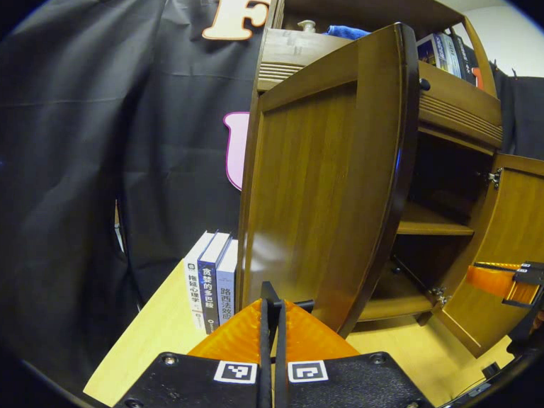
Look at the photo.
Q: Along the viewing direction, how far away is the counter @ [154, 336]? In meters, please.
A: roughly 0.411 meters
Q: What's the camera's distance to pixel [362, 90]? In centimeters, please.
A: roughly 10.1 centimeters
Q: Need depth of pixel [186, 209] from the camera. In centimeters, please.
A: roughly 73.1 centimeters
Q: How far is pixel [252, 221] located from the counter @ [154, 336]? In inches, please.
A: roughly 17.1 inches
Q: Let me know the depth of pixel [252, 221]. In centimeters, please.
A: roughly 34.6 centimeters
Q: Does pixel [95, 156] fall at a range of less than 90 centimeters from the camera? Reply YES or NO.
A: YES
